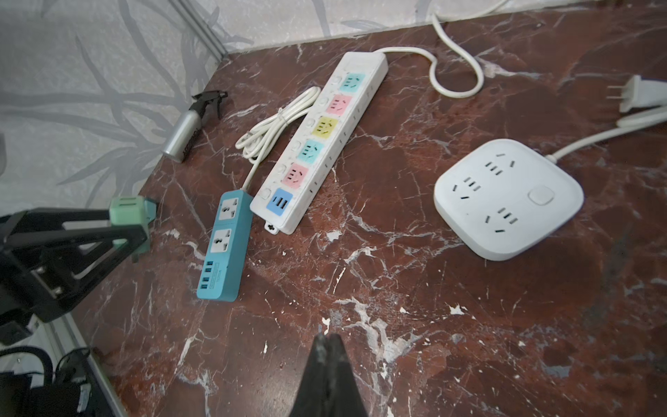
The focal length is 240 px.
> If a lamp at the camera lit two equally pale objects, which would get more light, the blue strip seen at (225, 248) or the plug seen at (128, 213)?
The plug.
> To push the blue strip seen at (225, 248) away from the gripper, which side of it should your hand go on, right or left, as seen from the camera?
Right.
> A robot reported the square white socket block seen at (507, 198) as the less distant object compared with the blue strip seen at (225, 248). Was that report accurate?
Yes.
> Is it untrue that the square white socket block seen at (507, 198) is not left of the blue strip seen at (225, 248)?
No.
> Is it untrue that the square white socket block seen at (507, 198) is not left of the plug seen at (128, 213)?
No.
